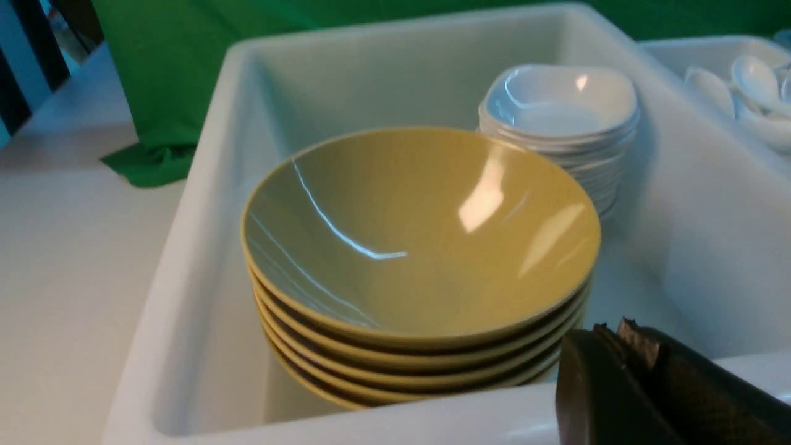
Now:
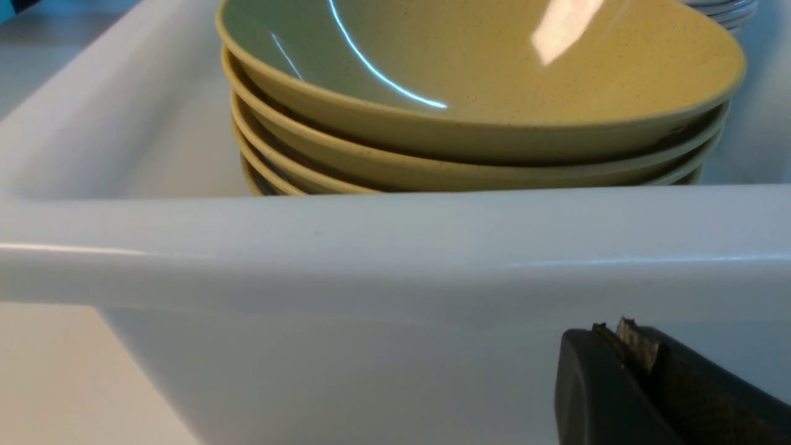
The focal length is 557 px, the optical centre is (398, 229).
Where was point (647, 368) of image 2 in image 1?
on the gripper
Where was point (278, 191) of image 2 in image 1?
[304, 353]
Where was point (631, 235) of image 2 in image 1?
[505, 423]
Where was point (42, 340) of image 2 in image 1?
out of view
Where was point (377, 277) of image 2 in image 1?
out of view
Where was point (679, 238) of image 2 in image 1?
[527, 422]
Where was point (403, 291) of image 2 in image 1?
out of view
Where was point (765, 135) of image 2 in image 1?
[653, 223]
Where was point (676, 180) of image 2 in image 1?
[559, 324]
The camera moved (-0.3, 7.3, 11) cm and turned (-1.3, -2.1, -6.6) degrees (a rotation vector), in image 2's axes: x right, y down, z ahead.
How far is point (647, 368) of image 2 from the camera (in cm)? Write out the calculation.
Match in image 1: it moves with the camera, so can't triangulate
Estimated depth ≈ 9.8 cm
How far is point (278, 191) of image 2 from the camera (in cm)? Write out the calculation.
Match in image 1: (304, 353)
Lens distortion: small
Without the rotation = (304, 353) rotated by (1.3, 2.1, 6.6) degrees = (312, 329)
Shift in y = 329 - 191 = 138 px
Pixels from centre = 329 - 229 = 100 px
Depth = (focal length × move down - pixels from centre × move ahead) / shift = (557 × 7.3 - 100 × 11) / 138 = (4066.1 - 1100) / 138 = 2966.1 / 138 = 21.5 cm
